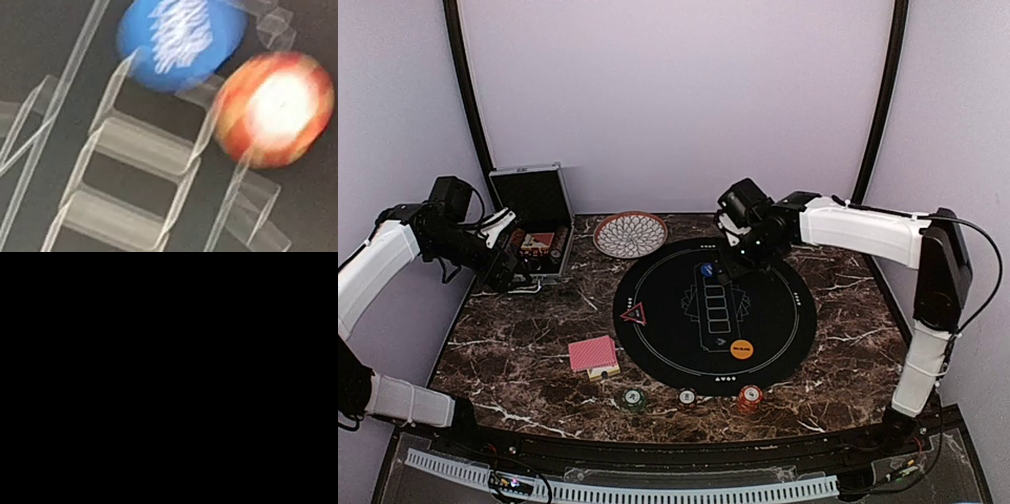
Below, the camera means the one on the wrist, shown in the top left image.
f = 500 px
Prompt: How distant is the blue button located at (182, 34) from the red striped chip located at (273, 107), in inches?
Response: approximately 2.1 inches

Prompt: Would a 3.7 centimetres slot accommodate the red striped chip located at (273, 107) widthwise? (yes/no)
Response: no

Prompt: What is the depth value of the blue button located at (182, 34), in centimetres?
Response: approximately 21.9 centimetres

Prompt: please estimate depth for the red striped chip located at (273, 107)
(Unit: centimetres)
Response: approximately 20.6 centimetres

